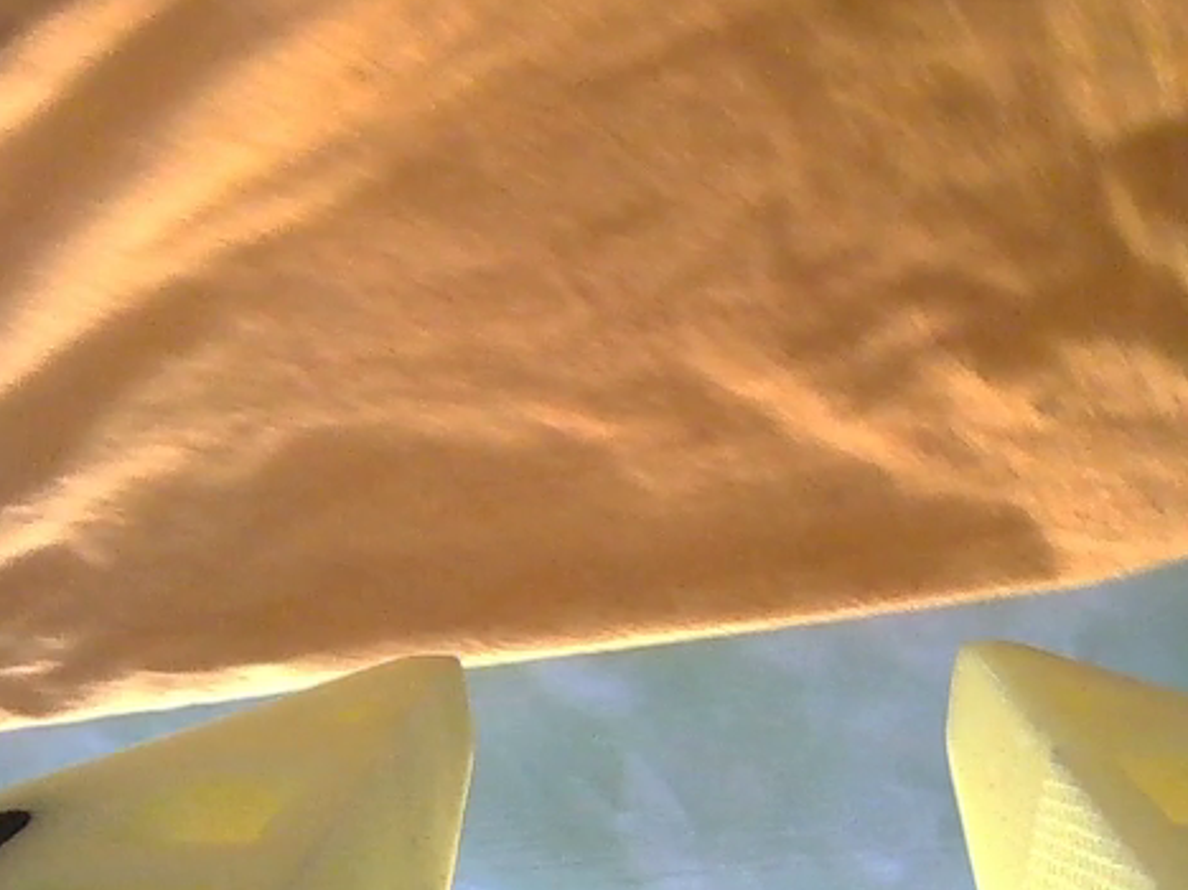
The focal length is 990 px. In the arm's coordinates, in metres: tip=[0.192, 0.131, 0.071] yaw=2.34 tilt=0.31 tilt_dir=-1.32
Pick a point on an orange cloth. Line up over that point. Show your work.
Orange cloth: pixel (782, 158)
Where the gripper would land: (813, 436)
Offset right in the picture: about -0.005 m
Offset up in the picture: about 0.042 m
Picture right, in the arm's axes = (cos(yaw), sin(yaw)) = (cos(2.34), sin(2.34)) = (-0.696, 0.718)
Picture up, in the arm's axes = (-sin(yaw), cos(yaw)) = (-0.718, -0.696)
Move = offset right * picture right + offset up * picture up = -0.005 * (-0.696, 0.718) + 0.042 * (-0.718, -0.696) = (-0.027, -0.033) m
Goal = tip + move = (0.192, 0.131) + (-0.027, -0.033) = (0.165, 0.098) m
Distance to move = sqrt((-0.027)^2 + (-0.033)^2) = 0.043 m
Lined up already (within 0.02 m)? 0.043 >= 0.02, so no
